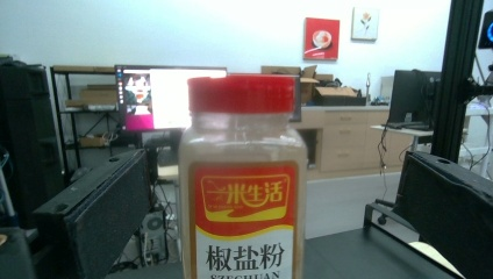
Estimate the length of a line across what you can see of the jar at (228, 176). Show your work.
Real span ≈ 6.4 cm
Edges: (179, 176), (305, 176)
Span in the image = 305 - 179 = 126 px
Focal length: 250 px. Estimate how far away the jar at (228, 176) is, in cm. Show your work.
Distance from the camera = focal length · real span / span in the image = 250 · 6.4 / 126 = 12.7 cm
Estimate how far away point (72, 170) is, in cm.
265.9
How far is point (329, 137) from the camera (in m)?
2.79
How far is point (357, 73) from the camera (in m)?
3.31
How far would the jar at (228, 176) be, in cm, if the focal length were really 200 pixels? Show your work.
Distance from the camera = focal length · real span / span in the image = 200 · 6.4 / 126 = 10.2 cm
